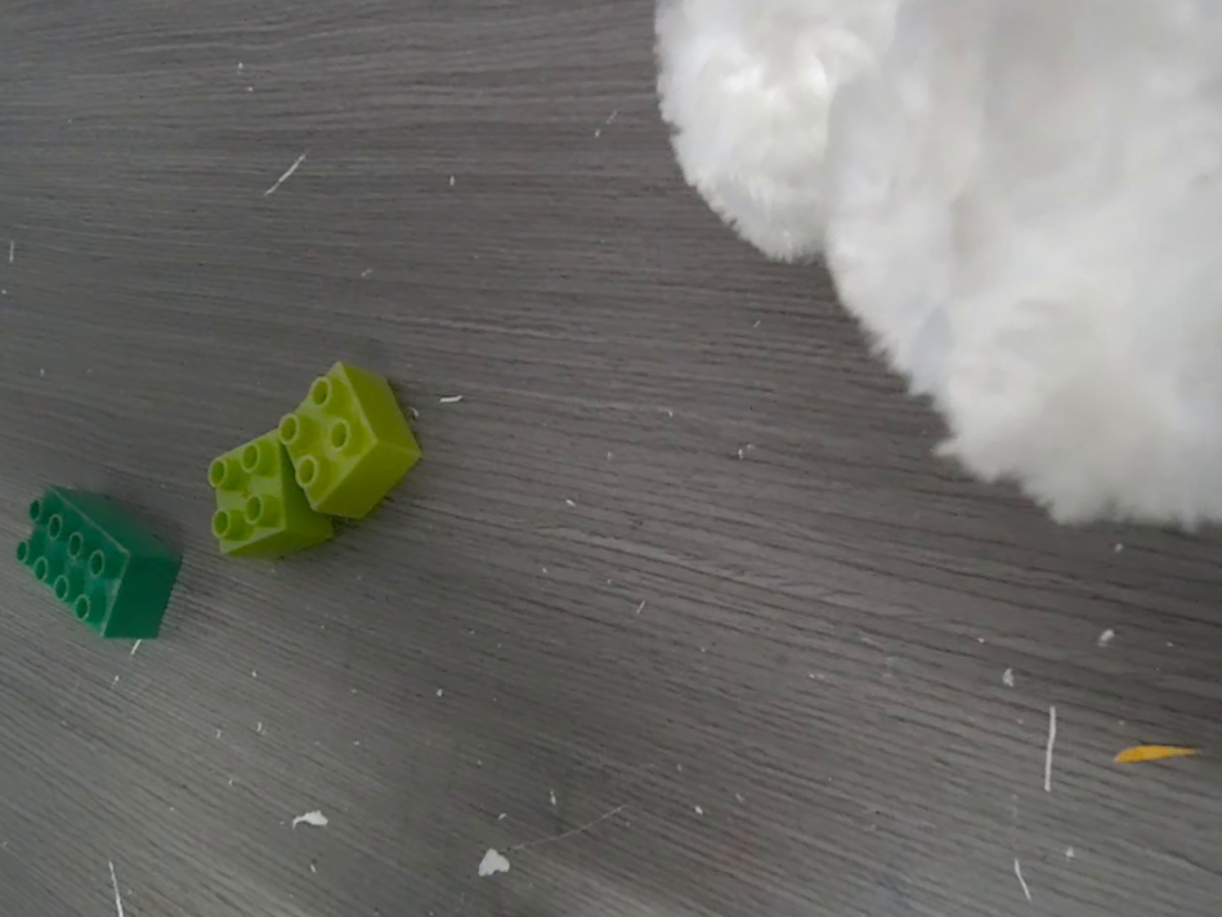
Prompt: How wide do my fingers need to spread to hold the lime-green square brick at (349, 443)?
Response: 3.8cm

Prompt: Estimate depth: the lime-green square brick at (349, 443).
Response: 26.0cm

